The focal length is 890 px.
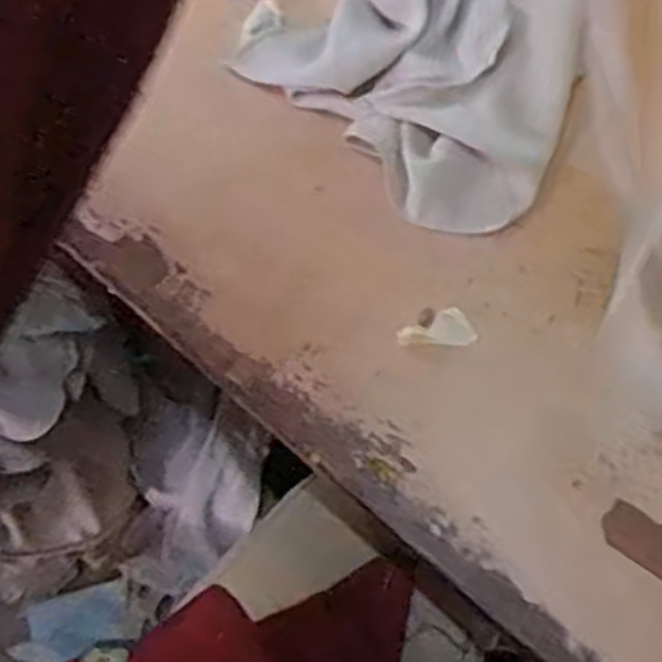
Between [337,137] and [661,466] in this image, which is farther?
[337,137]

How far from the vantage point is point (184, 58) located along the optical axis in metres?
0.55

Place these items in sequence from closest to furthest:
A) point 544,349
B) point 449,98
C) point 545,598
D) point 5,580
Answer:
point 545,598 < point 544,349 < point 449,98 < point 5,580

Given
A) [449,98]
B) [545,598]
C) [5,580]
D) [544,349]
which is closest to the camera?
[545,598]

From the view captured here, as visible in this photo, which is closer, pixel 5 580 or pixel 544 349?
pixel 544 349

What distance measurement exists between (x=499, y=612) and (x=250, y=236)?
0.24 meters

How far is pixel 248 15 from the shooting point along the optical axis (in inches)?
21.71

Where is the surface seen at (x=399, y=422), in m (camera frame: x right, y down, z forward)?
(0.035, 0.046, 0.456)

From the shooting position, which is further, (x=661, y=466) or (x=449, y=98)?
(x=449, y=98)

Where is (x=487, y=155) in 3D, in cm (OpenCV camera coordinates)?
(9.1, -10.2, 51.3)

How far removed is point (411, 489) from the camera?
44.1cm

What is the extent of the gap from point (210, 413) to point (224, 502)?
4.12 inches

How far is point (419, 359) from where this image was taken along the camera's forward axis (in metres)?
0.47

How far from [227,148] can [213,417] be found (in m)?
0.52

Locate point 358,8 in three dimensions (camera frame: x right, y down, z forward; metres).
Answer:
(0.017, -0.197, 0.539)

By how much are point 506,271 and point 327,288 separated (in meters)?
0.10

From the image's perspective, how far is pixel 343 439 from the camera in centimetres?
45.2

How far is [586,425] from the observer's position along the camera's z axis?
450mm

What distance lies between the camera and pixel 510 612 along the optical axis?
0.42m

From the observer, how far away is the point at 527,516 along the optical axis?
43.3 centimetres

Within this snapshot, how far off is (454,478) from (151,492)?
2.093 feet

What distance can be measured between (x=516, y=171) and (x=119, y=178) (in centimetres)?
22.8

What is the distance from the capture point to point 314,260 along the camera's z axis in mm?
503
